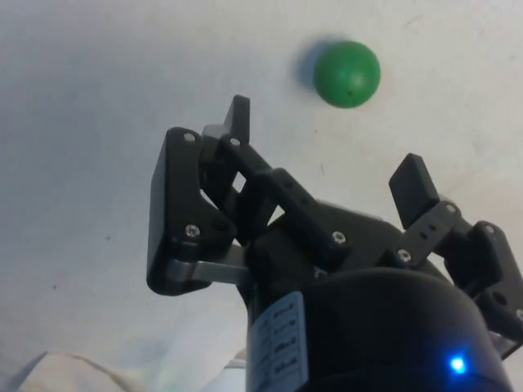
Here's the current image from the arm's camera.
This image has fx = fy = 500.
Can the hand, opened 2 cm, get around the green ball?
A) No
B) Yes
A

